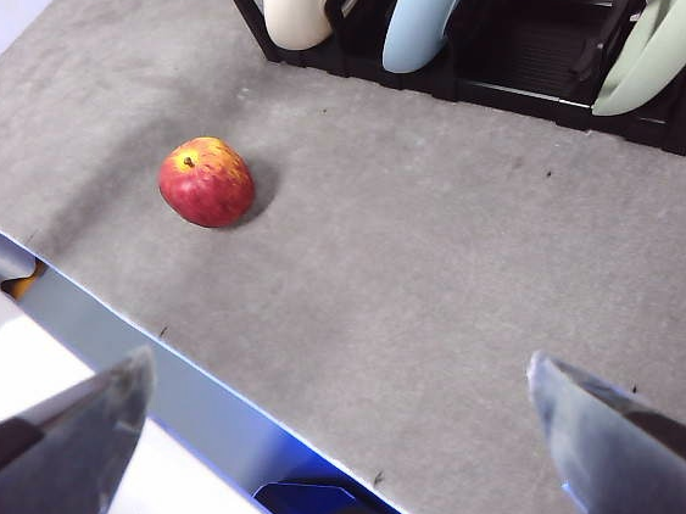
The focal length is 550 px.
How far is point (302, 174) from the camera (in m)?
0.49
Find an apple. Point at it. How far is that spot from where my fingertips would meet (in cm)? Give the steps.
Where the fingertips would meet: pixel (345, 367), depth ~ 13.4 cm
Apple: pixel (205, 180), depth ~ 43.9 cm
Ahead = object depth - fingertip depth = 43.9 - 13.4 = 30.5 cm
Right of the fingertips ~ -11.2 cm
Down from the fingertips ~ -9.0 cm
Total distance = sqrt(ahead**2 + right**2 + down**2) = sqrt(30.5**2 + (-11.2)**2 + (-9.0)**2) = 33.7 cm
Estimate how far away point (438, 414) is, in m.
0.35
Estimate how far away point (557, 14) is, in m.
0.46
